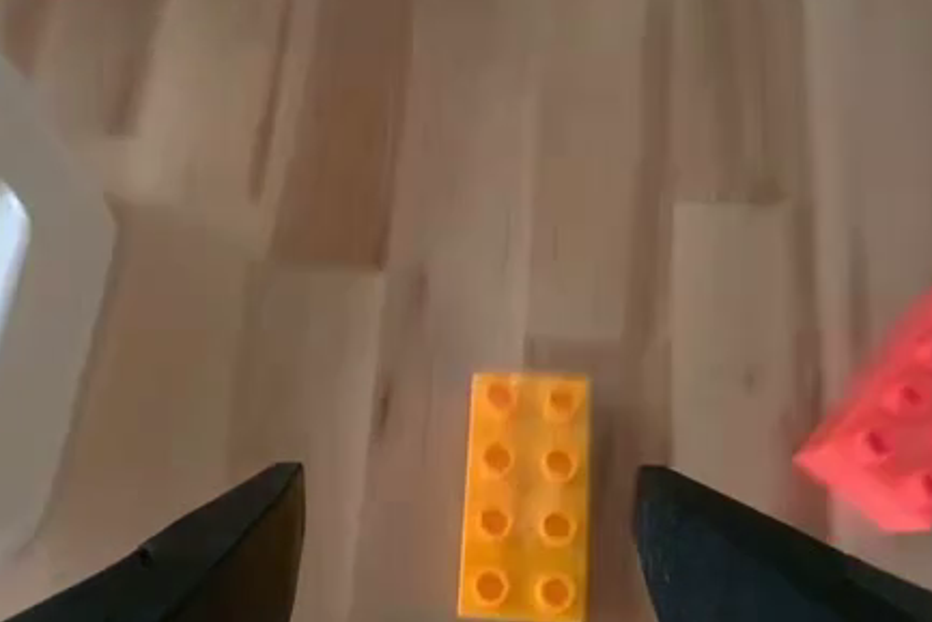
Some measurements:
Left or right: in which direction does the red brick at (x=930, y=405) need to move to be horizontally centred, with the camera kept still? left
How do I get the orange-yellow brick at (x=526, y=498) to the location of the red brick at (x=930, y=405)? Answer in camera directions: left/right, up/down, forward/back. right: 4.0 inches, up: 0.9 inches, back: 0.1 inches
